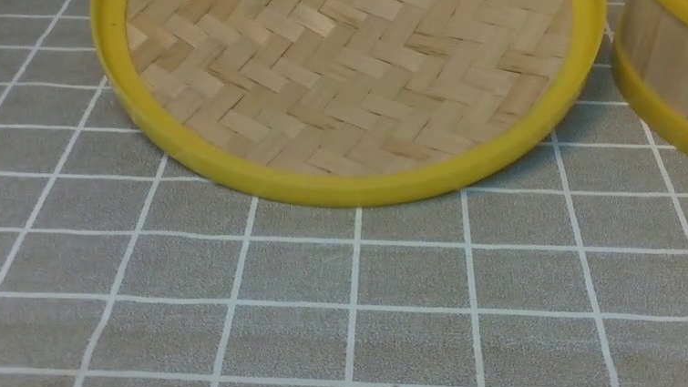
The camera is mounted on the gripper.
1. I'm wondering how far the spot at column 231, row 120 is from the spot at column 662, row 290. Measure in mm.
212 mm
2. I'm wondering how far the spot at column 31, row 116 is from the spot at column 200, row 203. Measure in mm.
119 mm
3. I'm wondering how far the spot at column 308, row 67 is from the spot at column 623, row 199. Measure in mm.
171 mm
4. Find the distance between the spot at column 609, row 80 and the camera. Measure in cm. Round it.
46 cm
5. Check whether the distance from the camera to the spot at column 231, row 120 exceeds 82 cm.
no
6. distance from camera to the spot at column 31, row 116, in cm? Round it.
43 cm
